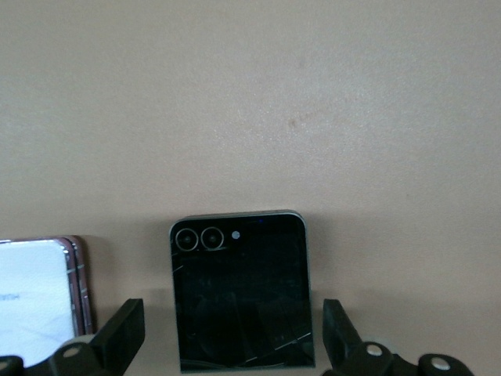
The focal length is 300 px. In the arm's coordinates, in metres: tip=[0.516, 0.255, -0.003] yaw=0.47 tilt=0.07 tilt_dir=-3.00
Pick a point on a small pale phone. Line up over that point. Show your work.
Small pale phone: at (44, 295)
Going straight down, the gripper lands at: (233, 306)
Offset right in the picture ≈ -0.099 m
Offset up in the picture ≈ 0.010 m
Picture right, in the arm's axes = (cos(yaw), sin(yaw)) = (cos(0.47), sin(0.47)) = (0.892, 0.453)
Picture up, in the arm's axes = (-sin(yaw), cos(yaw)) = (-0.453, 0.892)
Move = offset right × picture right + offset up × picture up = -0.099 × (0.892, 0.453) + 0.010 × (-0.453, 0.892) = (-0.093, -0.036) m
Target = tip + move = (0.516, 0.255) + (-0.093, -0.036) = (0.423, 0.219) m
Length of the move = √((-0.093)² + (-0.036)²) = 0.100 m
Lined up to begin with (within 0.02 m)? 0.100 ≥ 0.02, so no
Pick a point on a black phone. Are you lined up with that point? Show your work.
Black phone: at (240, 264)
Going straight down, the gripper lands at: (233, 306)
Offset right in the picture ≈ 0.005 m
Offset up in the picture ≈ 0.025 m
Picture right, in the arm's axes = (cos(yaw), sin(yaw)) = (cos(0.47), sin(0.47)) = (0.892, 0.453)
Picture up, in the arm's axes = (-sin(yaw), cos(yaw)) = (-0.453, 0.892)
Move = offset right × picture right + offset up × picture up = 0.005 × (0.892, 0.453) + 0.025 × (-0.453, 0.892) = (-0.007, 0.025) m
Target = tip + move = (0.516, 0.255) + (-0.007, 0.025) = (0.509, 0.280) m
Length of the move = √((-0.007)² + 0.025²) = 0.026 m
Lined up (within 0.02 m)? 0.026 ≥ 0.02, so no
